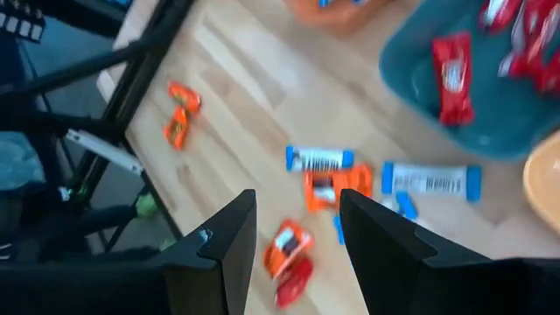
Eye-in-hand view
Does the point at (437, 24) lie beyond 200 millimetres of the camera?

Yes.

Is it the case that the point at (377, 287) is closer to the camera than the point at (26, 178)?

Yes.

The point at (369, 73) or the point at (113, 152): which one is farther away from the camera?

The point at (113, 152).

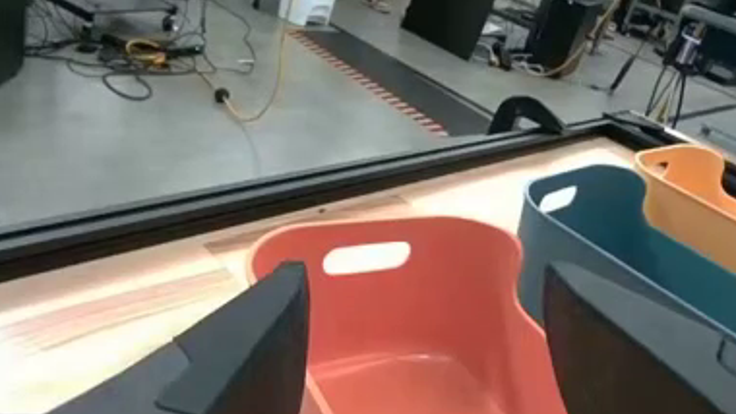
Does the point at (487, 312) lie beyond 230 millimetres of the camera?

Yes.

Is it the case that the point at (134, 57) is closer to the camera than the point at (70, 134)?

No.

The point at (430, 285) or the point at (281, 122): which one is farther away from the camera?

The point at (281, 122).

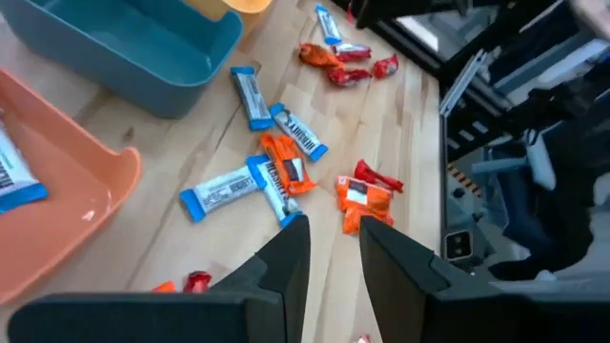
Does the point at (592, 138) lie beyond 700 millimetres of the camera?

Yes.

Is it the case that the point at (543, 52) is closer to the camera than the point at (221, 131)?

No.

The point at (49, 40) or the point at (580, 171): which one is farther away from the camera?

The point at (580, 171).

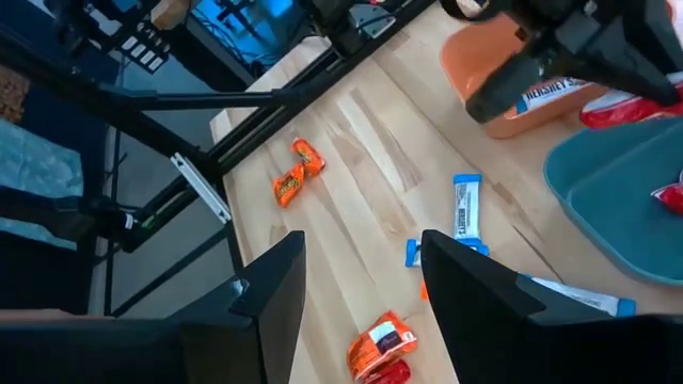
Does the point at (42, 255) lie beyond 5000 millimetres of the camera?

No.

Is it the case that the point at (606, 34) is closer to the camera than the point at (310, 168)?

Yes.

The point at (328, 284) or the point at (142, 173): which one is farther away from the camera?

The point at (142, 173).

